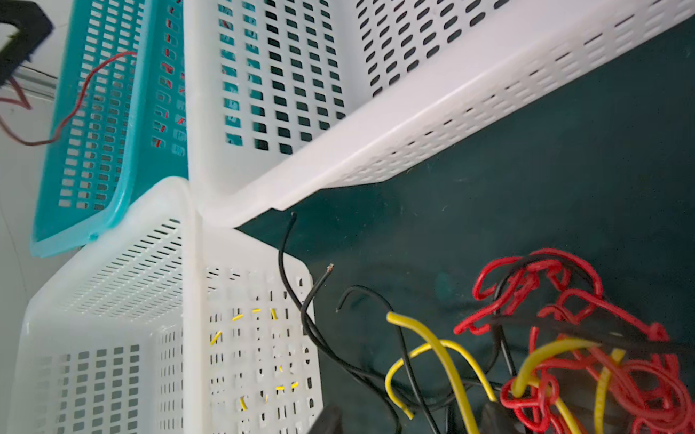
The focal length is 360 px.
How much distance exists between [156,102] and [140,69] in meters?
0.020

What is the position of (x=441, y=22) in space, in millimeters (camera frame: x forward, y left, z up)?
(218, -60, 115)

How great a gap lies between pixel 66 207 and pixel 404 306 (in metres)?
0.392

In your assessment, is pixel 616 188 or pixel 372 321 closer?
pixel 616 188

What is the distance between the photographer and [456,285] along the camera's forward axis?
19.5 centimetres

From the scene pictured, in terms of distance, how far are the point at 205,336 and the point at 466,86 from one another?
148 mm

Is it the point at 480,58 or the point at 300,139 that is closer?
the point at 480,58

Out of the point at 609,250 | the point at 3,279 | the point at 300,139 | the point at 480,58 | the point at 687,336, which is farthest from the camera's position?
the point at 3,279

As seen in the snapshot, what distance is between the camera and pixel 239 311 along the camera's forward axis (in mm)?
205

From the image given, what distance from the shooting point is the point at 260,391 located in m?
0.206

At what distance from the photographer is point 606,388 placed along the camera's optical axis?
126mm

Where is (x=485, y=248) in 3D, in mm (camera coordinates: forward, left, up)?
(185, -76, -16)

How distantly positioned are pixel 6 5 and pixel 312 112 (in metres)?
0.177

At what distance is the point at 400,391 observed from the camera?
0.213m

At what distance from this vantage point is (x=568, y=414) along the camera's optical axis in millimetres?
126

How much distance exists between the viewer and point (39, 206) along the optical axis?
0.420 metres

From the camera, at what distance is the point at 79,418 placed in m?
0.405

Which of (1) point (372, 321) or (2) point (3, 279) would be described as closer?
(1) point (372, 321)

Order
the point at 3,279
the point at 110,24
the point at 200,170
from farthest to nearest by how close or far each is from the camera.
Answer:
the point at 3,279 > the point at 110,24 > the point at 200,170

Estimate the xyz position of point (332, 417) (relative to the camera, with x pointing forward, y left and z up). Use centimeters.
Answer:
(8.9, 0.3, -4.6)

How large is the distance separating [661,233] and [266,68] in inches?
8.88

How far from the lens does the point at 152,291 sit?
358 millimetres

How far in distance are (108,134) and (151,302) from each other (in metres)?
0.202
